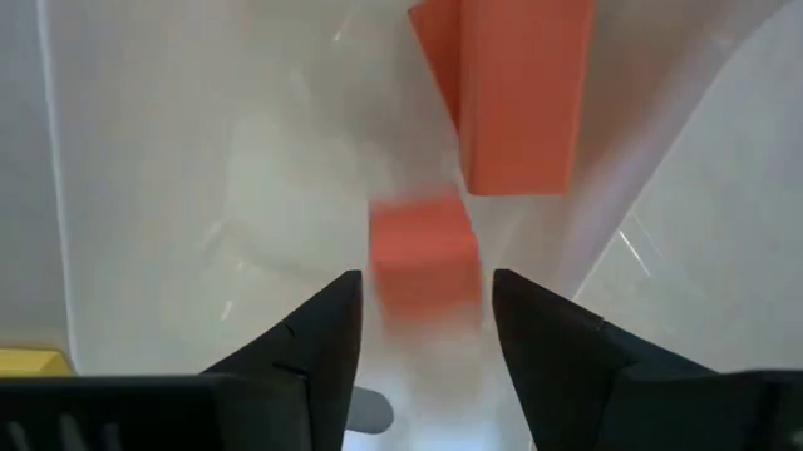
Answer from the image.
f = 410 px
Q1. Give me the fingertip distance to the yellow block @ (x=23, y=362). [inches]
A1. 10.2 in.

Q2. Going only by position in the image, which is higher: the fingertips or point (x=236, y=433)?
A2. The fingertips.

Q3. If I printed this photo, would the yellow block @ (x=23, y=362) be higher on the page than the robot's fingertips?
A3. No.

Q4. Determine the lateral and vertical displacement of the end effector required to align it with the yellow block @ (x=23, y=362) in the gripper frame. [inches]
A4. 8.7 in left / 3.9 in down.

